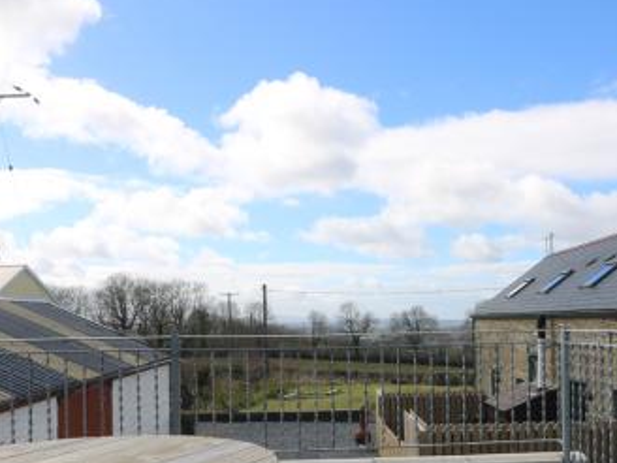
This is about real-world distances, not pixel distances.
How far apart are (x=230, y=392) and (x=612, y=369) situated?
2.44 metres

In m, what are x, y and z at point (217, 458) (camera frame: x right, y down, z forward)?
(-0.36, 0.91, 2.79)

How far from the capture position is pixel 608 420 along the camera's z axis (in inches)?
165

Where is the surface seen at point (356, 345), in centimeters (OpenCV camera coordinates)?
(37, 87, 529)

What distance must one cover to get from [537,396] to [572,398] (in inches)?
301

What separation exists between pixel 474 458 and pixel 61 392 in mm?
8521

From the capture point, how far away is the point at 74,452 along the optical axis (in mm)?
3084

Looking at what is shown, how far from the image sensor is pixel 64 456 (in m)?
2.99

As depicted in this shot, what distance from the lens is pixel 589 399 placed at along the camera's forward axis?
4529 mm

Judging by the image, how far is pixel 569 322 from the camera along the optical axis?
53.0 feet

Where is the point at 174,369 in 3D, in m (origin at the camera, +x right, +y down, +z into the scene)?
(-0.97, 1.02, 5.21)

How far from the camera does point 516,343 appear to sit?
5.05 metres

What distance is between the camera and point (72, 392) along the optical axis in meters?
12.7

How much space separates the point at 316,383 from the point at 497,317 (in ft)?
57.8

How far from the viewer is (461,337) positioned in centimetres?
520

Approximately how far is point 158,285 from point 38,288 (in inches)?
208

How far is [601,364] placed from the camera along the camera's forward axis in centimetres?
425
